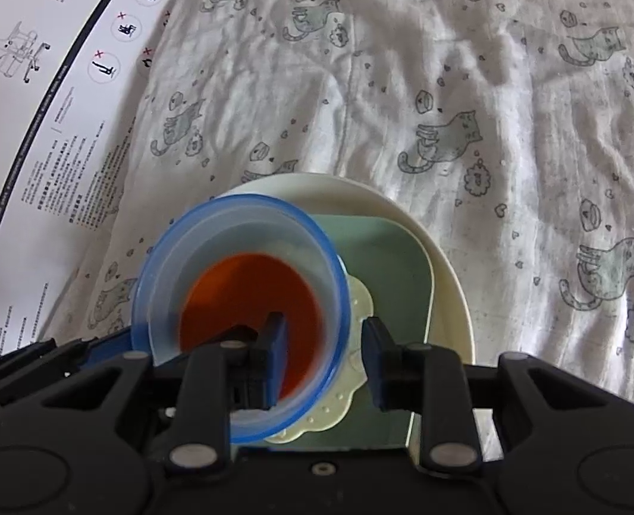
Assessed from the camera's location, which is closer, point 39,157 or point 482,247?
point 482,247

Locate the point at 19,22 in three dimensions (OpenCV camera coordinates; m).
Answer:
(-0.285, -0.215, 0.305)

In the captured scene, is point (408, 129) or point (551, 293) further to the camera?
point (408, 129)

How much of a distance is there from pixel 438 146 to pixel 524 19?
0.101 meters

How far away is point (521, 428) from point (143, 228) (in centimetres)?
27.7

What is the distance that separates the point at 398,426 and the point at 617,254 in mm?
124

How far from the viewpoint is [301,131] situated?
25.0 centimetres

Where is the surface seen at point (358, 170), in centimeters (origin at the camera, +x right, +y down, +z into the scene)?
(2.2, -4.6, 23.1)

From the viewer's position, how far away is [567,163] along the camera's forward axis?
0.187 metres

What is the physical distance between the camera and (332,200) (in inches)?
8.41

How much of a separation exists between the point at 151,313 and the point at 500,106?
0.194 meters

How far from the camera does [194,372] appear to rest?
0.274 feet

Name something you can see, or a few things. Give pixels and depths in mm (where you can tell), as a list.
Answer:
- orange bowl [241, 298]: 167 mm
- cream round plate [441, 267]: 180 mm
- pale green square plate [388, 267]: 197 mm
- small cream scalloped dish [360, 309]

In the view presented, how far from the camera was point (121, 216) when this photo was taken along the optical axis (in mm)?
307

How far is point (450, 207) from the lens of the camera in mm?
207

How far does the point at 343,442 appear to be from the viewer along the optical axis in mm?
187

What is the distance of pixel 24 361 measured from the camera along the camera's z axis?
168 millimetres

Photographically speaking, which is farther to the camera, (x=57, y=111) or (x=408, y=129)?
(x=57, y=111)
